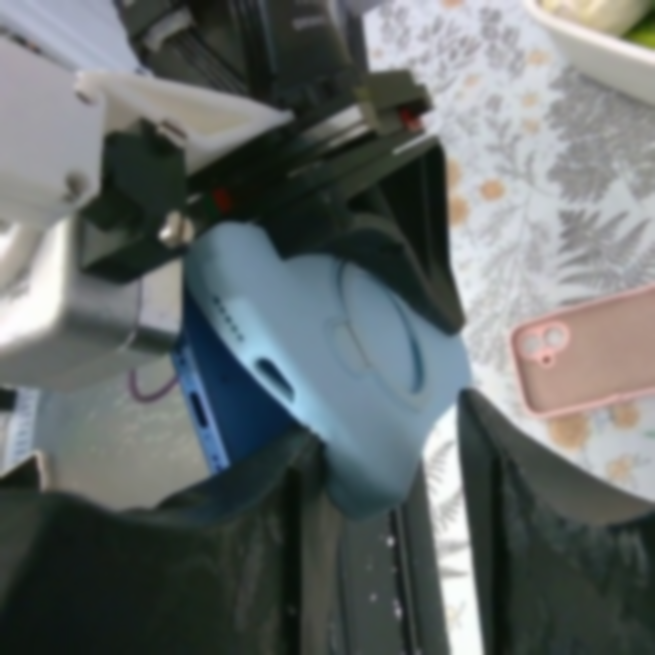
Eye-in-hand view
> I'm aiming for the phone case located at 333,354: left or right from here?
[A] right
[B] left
[B]
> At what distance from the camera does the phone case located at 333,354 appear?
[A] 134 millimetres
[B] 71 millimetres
[A]
